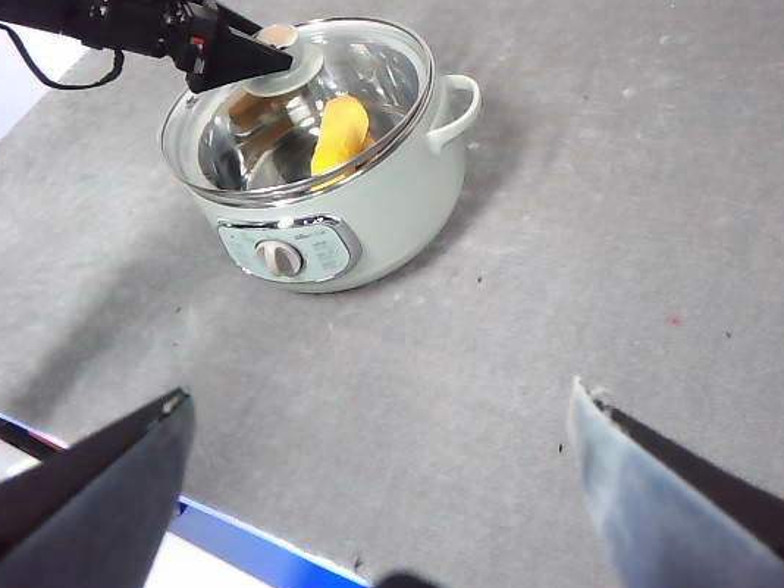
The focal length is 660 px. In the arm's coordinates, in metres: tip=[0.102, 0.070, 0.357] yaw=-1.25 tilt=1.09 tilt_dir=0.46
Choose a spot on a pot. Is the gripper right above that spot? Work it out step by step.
Pot: at (339, 177)
Going straight down, the gripper lands: below the image
Offset right in the image ~ -0.094 m
Offset up in the image ~ 0.314 m
Image right, in the arm's axes = (cos(yaw), sin(yaw)) = (cos(-1.25), sin(-1.25)) = (0.315, -0.949)
Image up, in the arm's axes = (-sin(yaw), cos(yaw)) = (0.949, 0.315)
Move = offset right * image right + offset up * image up = -0.094 * (0.315, -0.949) + 0.314 * (0.949, 0.315) = (0.268, 0.188) m
New position = tip + move = (0.102, 0.070) + (0.268, 0.188) = (0.370, 0.258) m
Distance to move = sqrt(0.268**2 + 0.188**2) = 0.327 m
Lined up (within 0.02 m)? 0.327 >= 0.02, so no
